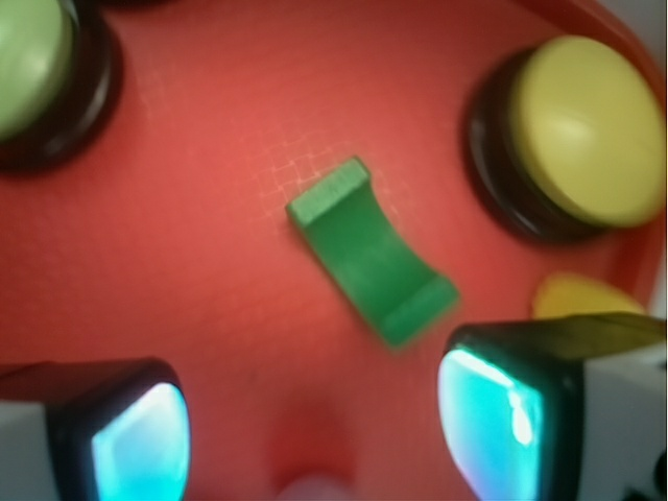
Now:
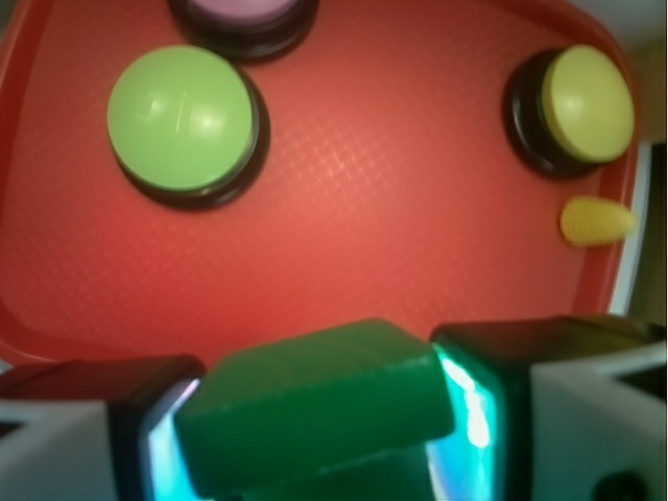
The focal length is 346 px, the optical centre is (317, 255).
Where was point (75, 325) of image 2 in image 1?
out of view
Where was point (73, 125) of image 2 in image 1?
out of view
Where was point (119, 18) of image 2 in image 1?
out of view
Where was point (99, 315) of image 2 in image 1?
out of view
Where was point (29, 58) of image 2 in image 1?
out of view
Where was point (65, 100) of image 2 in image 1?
out of view
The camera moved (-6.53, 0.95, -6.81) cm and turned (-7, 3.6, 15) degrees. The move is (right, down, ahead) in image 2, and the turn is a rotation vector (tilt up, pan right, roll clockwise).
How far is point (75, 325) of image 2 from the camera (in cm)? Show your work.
Same point in image 1: out of view, so can't triangulate
Estimated depth ≈ 21.0 cm
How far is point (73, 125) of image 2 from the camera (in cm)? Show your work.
Same point in image 1: out of view, so can't triangulate
Estimated depth ≈ 20.2 cm
